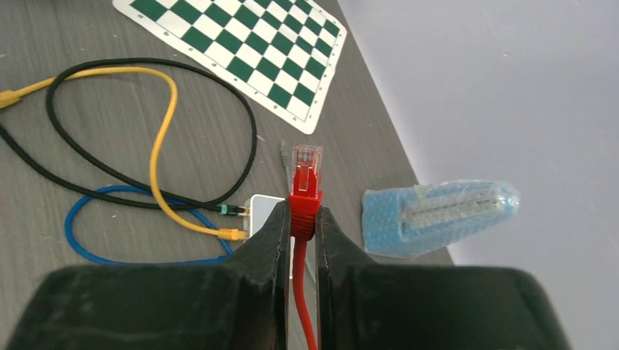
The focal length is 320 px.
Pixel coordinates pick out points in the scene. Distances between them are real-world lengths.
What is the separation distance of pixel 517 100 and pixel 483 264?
297 millimetres

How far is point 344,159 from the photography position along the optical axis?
54.8 centimetres

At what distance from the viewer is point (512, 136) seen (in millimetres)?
518

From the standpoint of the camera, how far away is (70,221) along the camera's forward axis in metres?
0.296

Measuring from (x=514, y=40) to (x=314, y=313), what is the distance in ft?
1.681

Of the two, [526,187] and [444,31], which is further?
[444,31]

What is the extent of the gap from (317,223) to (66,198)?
1.022 ft

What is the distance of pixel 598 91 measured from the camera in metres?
0.430

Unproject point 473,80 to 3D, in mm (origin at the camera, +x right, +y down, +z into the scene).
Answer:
(284, -168, 550)

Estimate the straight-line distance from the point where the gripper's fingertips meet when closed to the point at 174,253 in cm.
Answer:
25.5

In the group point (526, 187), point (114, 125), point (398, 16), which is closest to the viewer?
point (114, 125)

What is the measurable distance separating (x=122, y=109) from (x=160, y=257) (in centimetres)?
18.1

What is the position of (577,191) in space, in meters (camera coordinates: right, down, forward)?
(0.394, 0.023, 0.463)

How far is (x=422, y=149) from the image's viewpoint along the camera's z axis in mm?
643

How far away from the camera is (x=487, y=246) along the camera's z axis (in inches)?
22.59

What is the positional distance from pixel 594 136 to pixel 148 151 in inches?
23.44

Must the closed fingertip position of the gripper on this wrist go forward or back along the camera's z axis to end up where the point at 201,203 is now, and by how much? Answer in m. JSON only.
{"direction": "forward", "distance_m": 0.217}

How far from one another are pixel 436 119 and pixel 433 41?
148 millimetres

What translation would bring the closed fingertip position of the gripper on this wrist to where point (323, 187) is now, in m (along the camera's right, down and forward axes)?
(0.023, 0.001, 0.351)

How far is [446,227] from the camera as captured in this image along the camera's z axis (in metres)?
0.424

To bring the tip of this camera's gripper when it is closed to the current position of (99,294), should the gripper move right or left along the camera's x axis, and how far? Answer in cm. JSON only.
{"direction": "left", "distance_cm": 1.9}

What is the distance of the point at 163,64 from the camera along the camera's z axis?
42.2 centimetres

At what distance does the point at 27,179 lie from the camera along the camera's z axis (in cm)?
29.9

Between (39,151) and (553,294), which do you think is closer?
(39,151)

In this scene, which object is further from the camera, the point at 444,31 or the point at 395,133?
the point at 395,133

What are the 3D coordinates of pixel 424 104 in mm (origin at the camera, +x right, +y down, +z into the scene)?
(225, -142, 625)

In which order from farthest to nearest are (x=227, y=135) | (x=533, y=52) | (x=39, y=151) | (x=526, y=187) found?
(x=526, y=187), (x=533, y=52), (x=227, y=135), (x=39, y=151)
